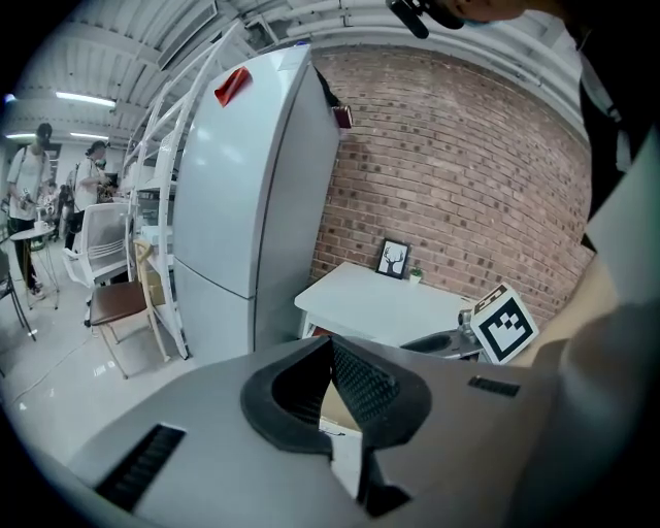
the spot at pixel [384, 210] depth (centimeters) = 83.0
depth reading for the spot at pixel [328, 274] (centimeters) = 64.9
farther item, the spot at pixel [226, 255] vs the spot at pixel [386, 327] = spot at pixel [226, 255]
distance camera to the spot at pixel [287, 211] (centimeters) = 52.5
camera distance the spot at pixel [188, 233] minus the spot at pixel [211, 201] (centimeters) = 6.5
